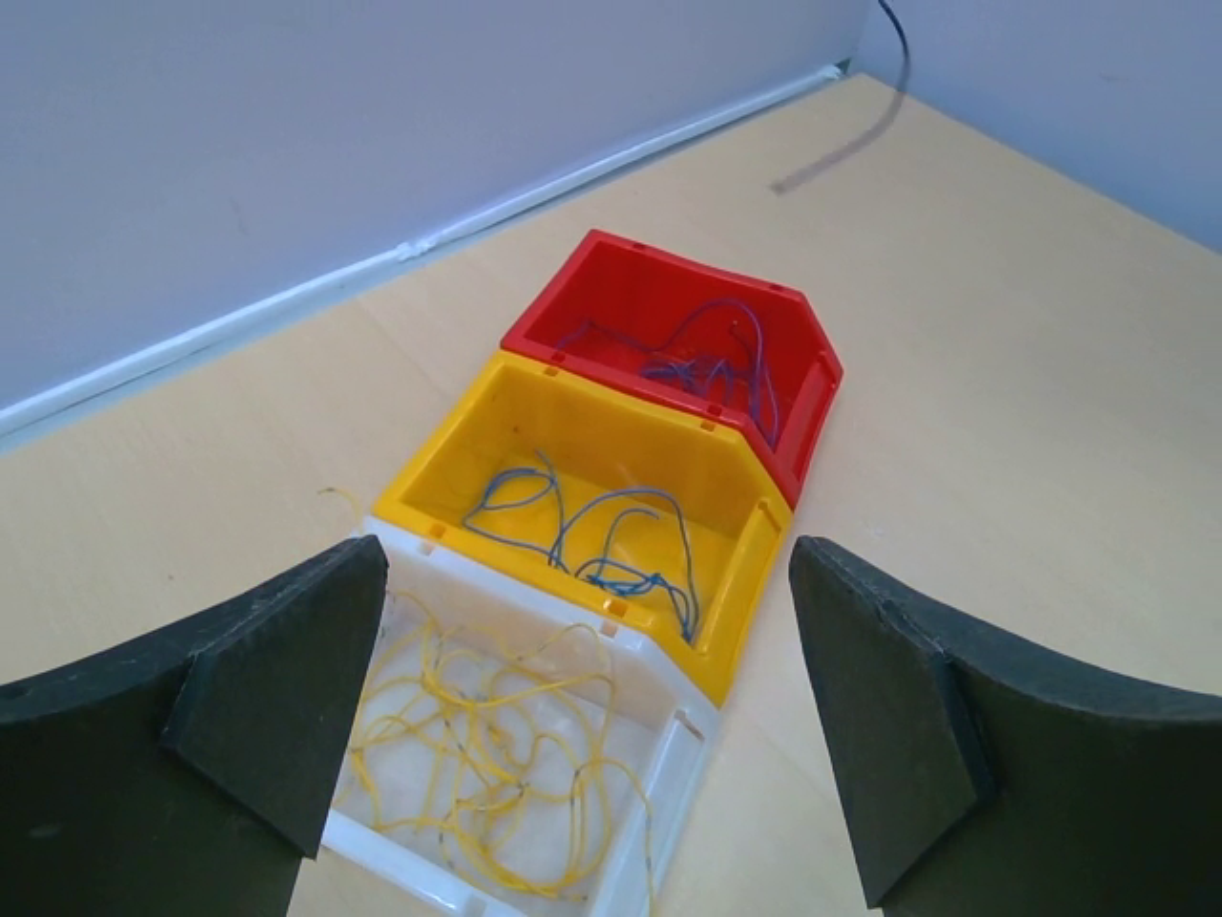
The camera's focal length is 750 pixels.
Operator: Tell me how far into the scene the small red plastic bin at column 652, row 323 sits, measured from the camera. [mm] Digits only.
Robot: 495
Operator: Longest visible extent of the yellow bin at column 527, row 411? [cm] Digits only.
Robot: 18.2
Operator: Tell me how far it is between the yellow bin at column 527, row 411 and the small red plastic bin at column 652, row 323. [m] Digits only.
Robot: 0.122
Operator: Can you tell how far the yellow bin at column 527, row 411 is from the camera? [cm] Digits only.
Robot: 42.1
